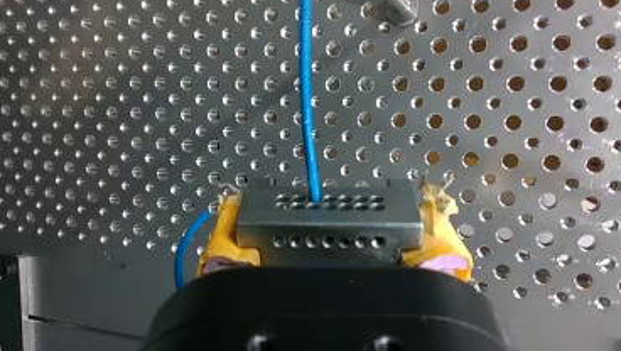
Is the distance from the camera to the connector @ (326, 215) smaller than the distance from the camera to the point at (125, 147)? Yep.
